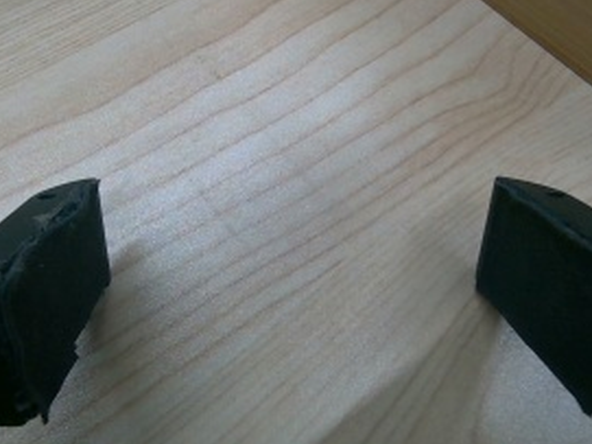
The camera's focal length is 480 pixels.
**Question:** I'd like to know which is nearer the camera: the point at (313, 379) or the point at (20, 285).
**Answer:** That's the point at (20, 285).

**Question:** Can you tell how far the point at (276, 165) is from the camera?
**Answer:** I'd say 11 cm.

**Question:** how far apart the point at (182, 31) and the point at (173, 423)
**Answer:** About 10 cm, straight-line.

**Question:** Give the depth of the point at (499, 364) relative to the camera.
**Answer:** Somewhere near 10 cm.

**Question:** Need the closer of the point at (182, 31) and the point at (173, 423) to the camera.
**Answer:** Pretty sure it's the point at (173, 423).

